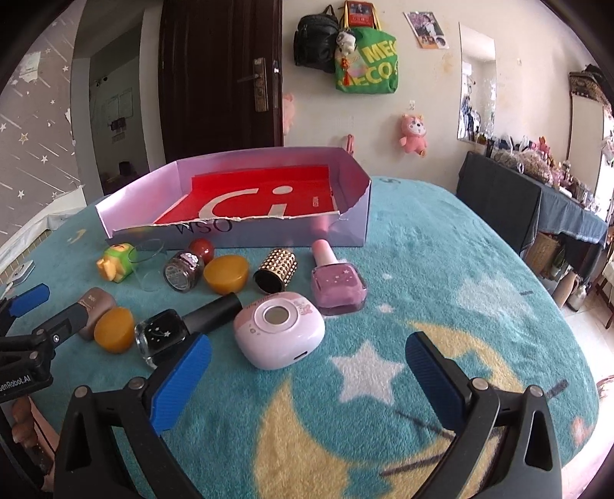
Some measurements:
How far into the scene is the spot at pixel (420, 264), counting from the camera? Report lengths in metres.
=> about 0.200 m
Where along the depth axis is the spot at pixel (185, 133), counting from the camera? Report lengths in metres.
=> about 1.006 m
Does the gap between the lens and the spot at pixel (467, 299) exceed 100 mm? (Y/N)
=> Y
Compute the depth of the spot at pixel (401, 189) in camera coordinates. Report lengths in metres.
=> about 0.387 m
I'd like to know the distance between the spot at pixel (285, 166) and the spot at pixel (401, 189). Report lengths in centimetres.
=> about 21.0 cm
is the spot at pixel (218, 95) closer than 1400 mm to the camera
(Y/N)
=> Y
